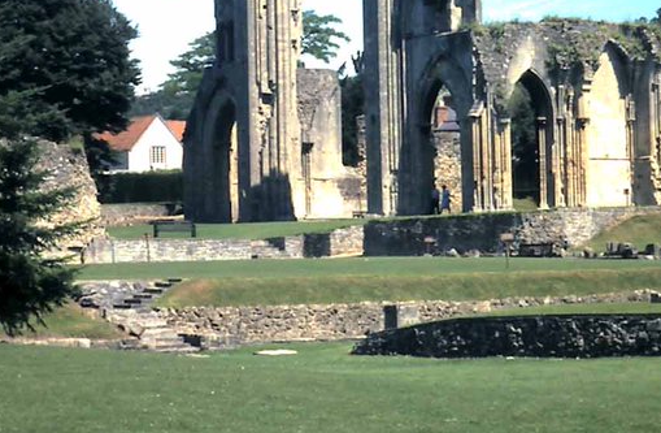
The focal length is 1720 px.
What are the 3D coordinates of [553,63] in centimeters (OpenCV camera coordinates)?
(769, -528, 5932)

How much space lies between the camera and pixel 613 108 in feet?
203

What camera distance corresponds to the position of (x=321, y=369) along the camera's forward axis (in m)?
22.4

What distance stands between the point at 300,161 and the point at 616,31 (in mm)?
15973

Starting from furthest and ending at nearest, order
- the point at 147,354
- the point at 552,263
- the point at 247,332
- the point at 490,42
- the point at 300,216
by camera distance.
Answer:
the point at 300,216 > the point at 490,42 > the point at 552,263 > the point at 247,332 > the point at 147,354

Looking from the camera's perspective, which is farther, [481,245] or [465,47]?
[465,47]

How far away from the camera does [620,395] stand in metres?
17.4

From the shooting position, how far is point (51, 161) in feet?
147

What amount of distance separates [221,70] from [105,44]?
6.74m

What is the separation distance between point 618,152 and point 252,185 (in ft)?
49.7

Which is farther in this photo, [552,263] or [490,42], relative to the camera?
[490,42]

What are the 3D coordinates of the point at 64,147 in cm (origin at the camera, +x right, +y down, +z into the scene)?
(-727, -188, 4659)

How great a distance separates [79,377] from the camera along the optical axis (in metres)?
18.5

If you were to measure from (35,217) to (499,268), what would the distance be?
1403 centimetres

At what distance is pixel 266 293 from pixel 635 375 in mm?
14613

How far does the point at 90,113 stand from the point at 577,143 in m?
24.9

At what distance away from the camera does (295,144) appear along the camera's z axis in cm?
6976

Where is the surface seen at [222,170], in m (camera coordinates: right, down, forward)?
(-4.54, -1.91, 72.10)

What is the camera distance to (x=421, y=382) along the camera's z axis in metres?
19.4

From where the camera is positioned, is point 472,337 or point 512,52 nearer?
point 472,337

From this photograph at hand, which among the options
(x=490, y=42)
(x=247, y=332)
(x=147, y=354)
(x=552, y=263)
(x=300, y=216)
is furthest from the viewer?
(x=300, y=216)

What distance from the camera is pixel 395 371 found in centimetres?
2209

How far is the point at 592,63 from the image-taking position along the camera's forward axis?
60.0 m
